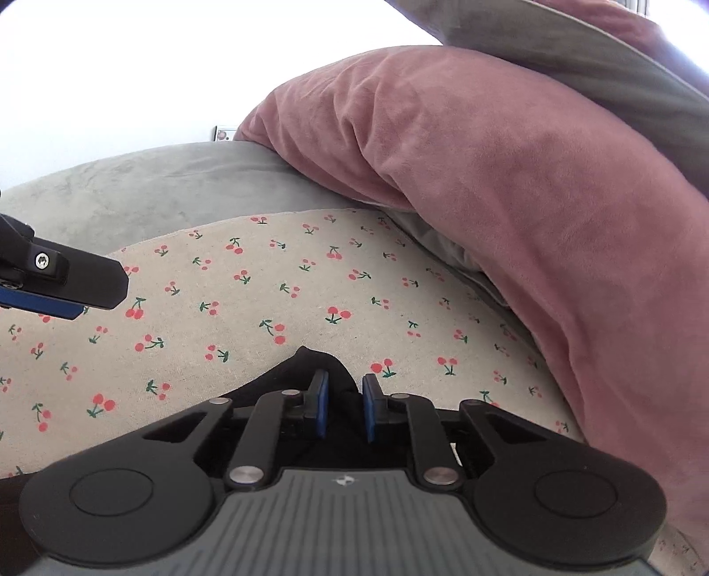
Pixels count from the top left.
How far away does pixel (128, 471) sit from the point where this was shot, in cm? 5.0
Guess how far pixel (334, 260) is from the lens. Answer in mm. 248
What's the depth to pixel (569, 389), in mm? 175
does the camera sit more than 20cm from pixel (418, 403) No.
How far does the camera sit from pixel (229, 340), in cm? 17.7
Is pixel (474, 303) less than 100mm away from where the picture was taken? No.
